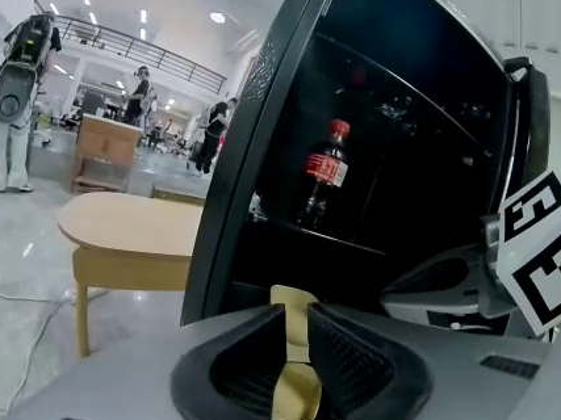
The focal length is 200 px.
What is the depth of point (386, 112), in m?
0.253
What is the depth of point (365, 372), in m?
0.061
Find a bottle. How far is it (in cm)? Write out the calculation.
Location: (325, 168)
Edges: (305, 169), (343, 179)
Apparent span = √((343 - 305)² + (179 - 169)²) = 39 px
Real span ≈ 5.2 cm
Depth = focal length · real span / apparent span = 200 · 5.2 / 39 = 26.7 cm
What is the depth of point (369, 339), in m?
0.062
